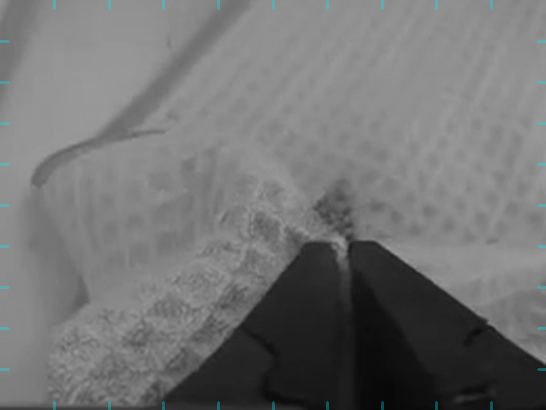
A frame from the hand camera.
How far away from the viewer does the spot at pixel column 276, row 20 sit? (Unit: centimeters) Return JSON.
{"answer_cm": 22.4}
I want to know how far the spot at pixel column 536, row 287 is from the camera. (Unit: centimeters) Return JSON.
{"answer_cm": 20.4}
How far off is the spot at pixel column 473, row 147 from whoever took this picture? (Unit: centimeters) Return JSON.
{"answer_cm": 21.5}
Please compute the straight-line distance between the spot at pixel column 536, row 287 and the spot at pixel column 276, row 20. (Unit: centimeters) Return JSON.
{"answer_cm": 11.7}
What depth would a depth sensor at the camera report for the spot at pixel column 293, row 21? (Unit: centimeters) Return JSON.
{"answer_cm": 22.5}
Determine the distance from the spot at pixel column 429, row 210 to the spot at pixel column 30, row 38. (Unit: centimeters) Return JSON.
{"answer_cm": 13.4}
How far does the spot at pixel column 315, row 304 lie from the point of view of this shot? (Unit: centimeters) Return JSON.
{"answer_cm": 8.2}
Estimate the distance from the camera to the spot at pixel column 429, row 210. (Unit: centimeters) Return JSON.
{"answer_cm": 20.4}
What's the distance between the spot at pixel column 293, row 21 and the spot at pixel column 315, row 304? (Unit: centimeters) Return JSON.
{"answer_cm": 16.1}
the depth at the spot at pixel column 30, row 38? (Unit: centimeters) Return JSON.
{"answer_cm": 20.9}
